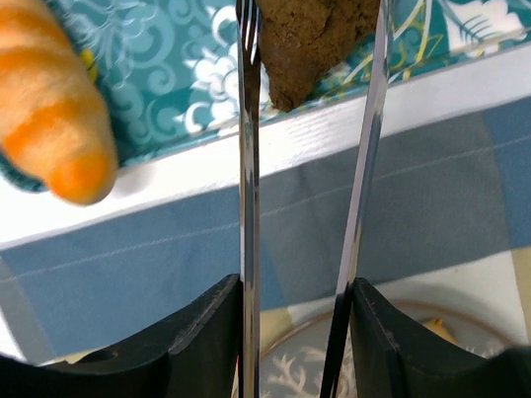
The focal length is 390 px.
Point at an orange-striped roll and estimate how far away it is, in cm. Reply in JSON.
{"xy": [55, 130], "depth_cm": 18.8}
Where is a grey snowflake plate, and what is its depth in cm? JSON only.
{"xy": [292, 364], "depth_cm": 24.3}
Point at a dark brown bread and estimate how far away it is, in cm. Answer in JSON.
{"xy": [310, 34], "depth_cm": 15.7}
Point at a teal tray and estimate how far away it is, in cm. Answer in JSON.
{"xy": [161, 55], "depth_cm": 21.3}
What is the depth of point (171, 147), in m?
0.225
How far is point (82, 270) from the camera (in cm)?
25.2
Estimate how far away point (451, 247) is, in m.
0.225
